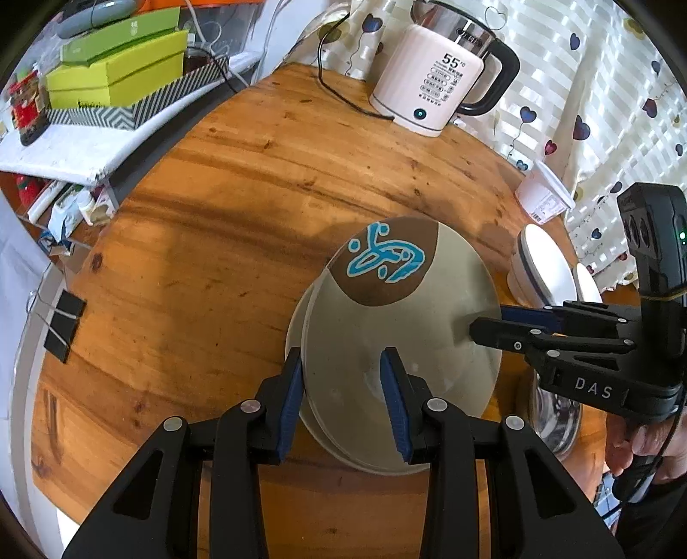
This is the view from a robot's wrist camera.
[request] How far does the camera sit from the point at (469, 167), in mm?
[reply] It's 384 millimeters away.
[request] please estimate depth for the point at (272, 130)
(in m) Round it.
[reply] I'd say 0.26 meters.
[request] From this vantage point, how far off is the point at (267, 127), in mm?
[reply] Close to 259 millimeters.
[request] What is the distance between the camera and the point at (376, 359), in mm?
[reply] The depth is 140 millimeters.
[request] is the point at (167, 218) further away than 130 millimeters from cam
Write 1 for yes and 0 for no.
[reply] 1
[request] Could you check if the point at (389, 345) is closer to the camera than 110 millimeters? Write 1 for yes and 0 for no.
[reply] 0
